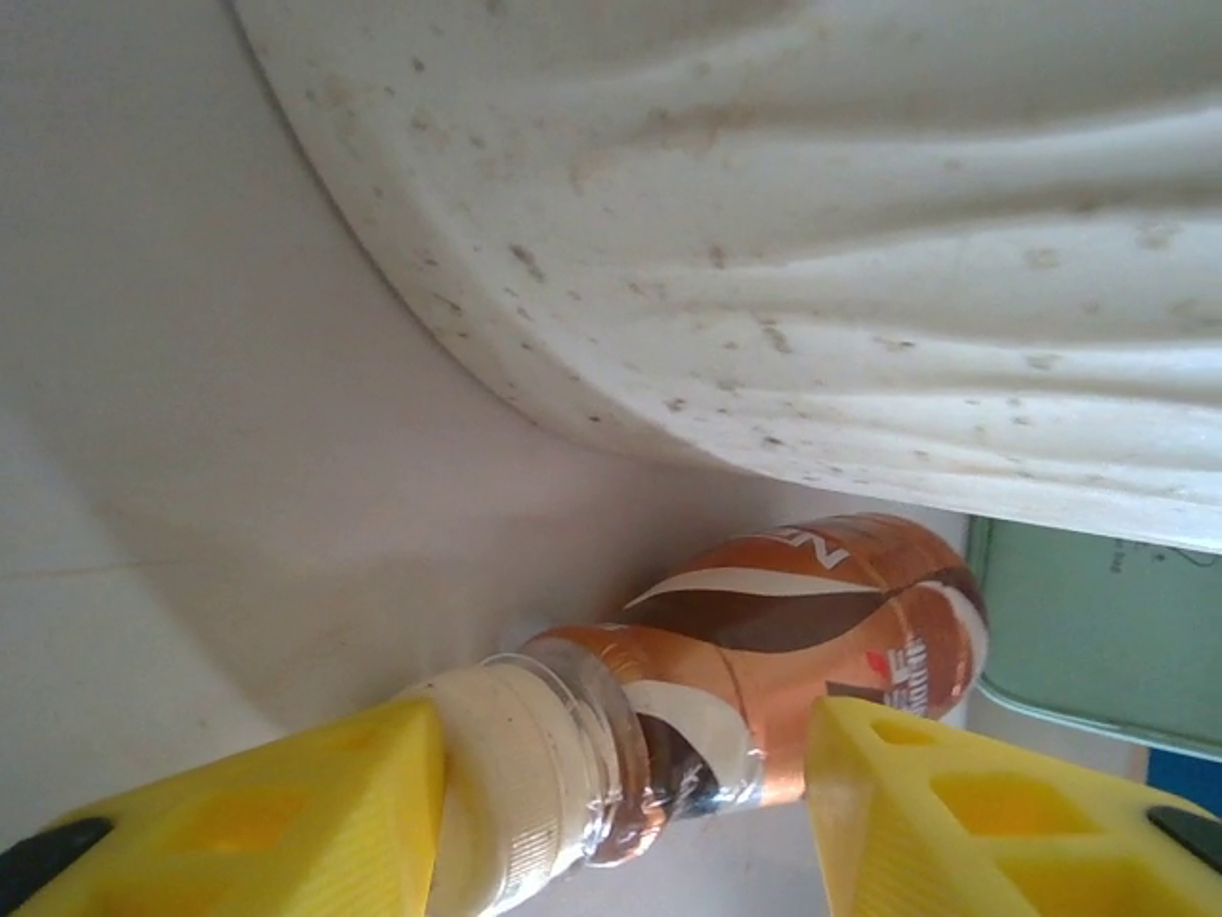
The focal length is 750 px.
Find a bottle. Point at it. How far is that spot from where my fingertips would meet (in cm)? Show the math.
Where the fingertips would meet: at (624, 736), depth ≈ 9.4 cm
Bottle: at (600, 734), depth ≈ 10.6 cm
Forward = object depth - fingertip depth = 10.6 - 9.4 = 1.2 cm
Right of the fingertips ≈ -0.3 cm
Down from the fingertips ≈ 0.4 cm
Straight-line distance = sqrt(forward^2 + right^2 + down^2) = sqrt(1.2^2 + (-0.3)^2 + 0.4^2) = 1.3 cm
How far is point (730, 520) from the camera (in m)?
0.208
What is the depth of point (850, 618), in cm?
14.9
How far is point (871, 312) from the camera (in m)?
0.071
